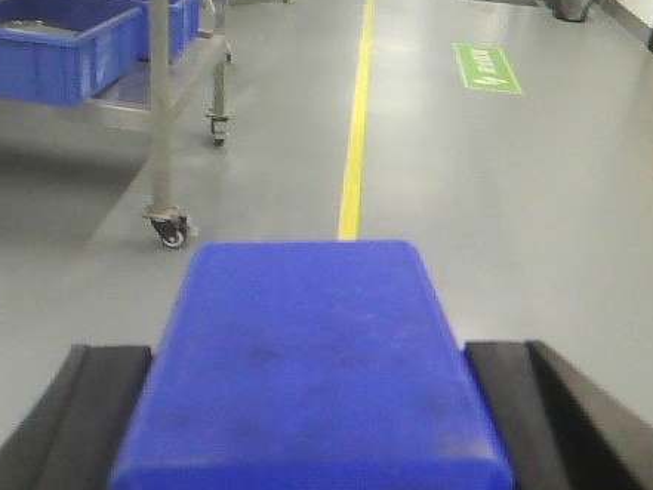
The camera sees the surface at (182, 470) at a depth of 8.0cm.
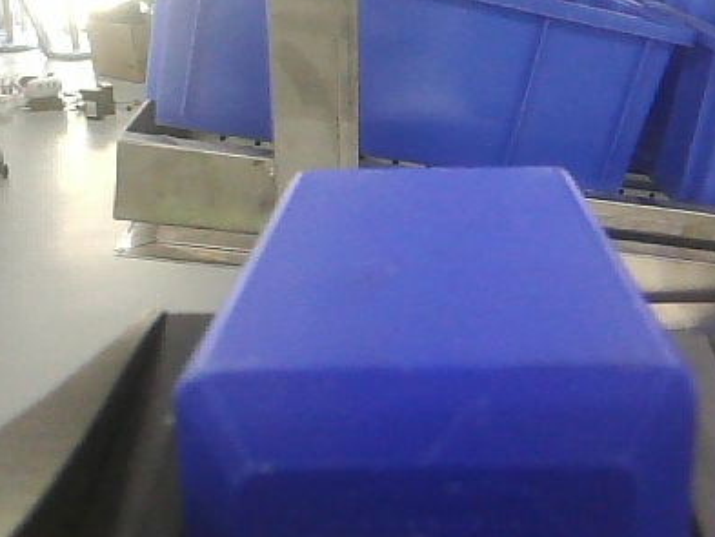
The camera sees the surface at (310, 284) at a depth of 8.9cm.
